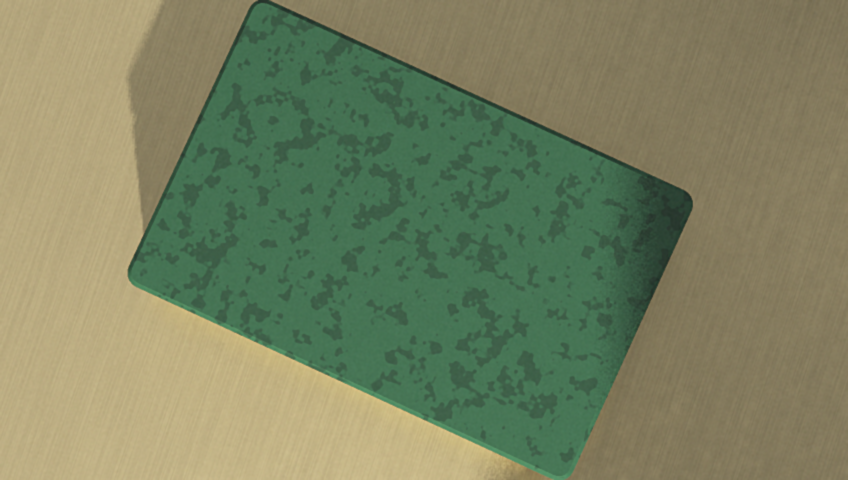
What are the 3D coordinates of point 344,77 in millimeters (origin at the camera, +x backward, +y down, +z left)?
(-383, -34, 17)

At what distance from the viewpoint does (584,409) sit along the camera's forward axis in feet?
1.247

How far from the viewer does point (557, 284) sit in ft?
1.251

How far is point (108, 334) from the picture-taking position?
41.1 cm

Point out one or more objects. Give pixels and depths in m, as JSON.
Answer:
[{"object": "sponge", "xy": [410, 239], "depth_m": 0.382}]

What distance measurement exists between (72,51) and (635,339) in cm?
14.3

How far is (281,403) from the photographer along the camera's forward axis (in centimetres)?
41.0

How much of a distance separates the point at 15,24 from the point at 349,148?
8.8cm

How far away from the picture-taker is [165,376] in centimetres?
41.0

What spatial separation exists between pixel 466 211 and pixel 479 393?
38 mm

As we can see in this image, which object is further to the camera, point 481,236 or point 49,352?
point 49,352

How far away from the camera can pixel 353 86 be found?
1.257 ft

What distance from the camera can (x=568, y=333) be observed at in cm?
38.1

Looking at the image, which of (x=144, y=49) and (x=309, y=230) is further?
(x=144, y=49)

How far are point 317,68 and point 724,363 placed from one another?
0.113 meters

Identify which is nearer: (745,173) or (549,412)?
(549,412)

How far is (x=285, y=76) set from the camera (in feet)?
1.258

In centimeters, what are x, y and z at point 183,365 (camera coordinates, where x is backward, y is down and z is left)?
(-41.0, 2.8, 5.4)
